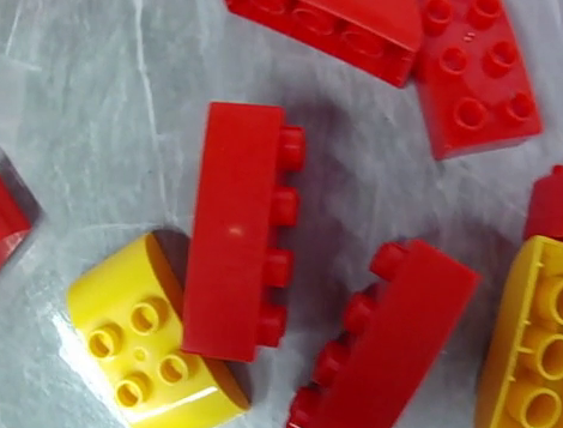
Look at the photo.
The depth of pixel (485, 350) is 0.146 metres.
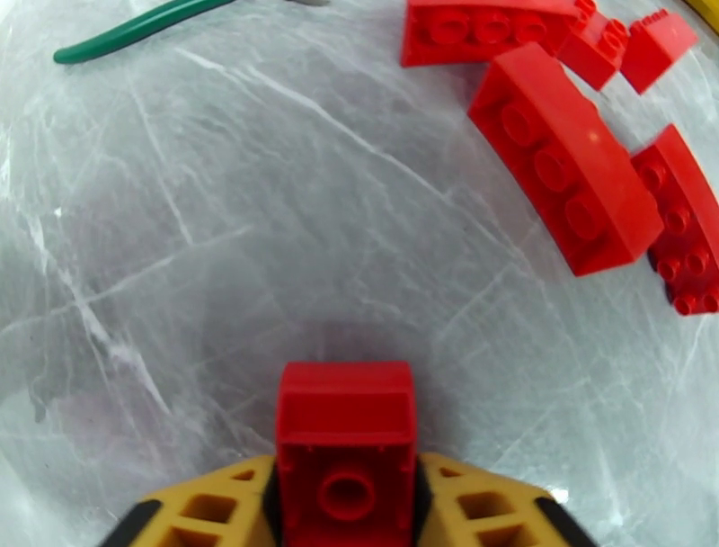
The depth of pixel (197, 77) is 0.116 metres.
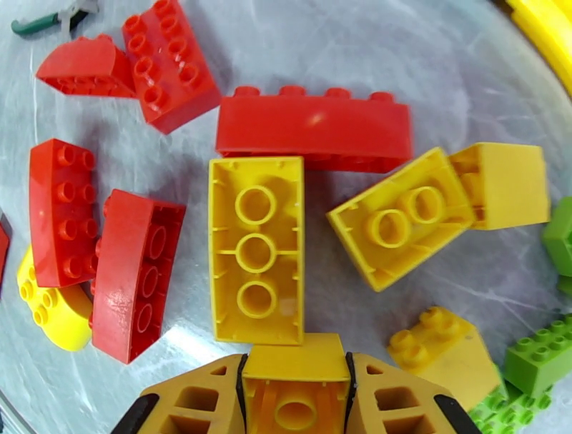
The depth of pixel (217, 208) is 0.100 metres.
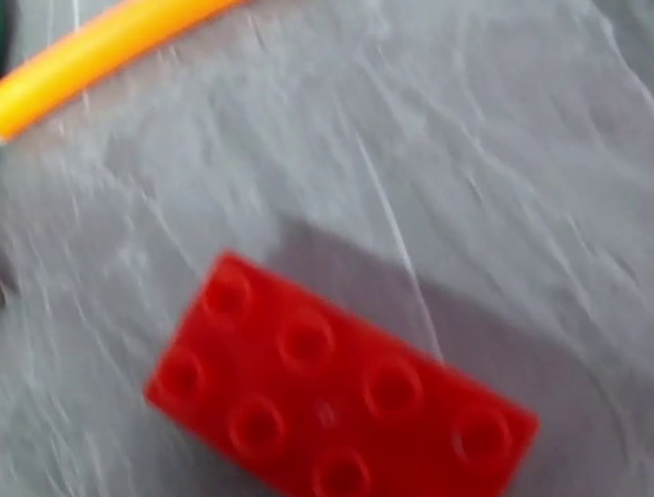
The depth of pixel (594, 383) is 0.103 metres.
